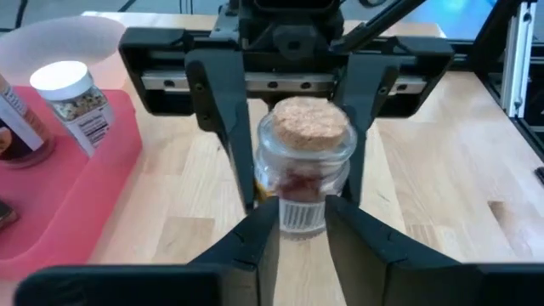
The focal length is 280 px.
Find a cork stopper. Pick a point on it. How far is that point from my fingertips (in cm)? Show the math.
Where the fingertips would meet: at (299, 203), depth ≈ 11.0 cm
Cork stopper: at (310, 121), depth ≈ 10.1 cm
Forward = object depth - fingertip depth = 10.1 - 11.0 = -0.9 cm
Right of the fingertips ≈ 0.3 cm
Down from the fingertips ≈ -3.1 cm
Straight-line distance = √(forward² + right² + down²) = √((-0.9)² + 0.3² + (-3.1)²) = 3.2 cm
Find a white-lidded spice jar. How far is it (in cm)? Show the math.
Position in the image: (61, 81)
Edges: (58, 118), (96, 87)
Span in pixels = √((96 - 58)² + (118 - 87)²) = 49 px
Physical span ≈ 4.3 cm
Distance = focal length · physical span / span in pixels = 280 · 4.3 / 49 = 24.6 cm
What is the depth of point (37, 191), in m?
0.287
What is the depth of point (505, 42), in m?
0.399
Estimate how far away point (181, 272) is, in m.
0.035
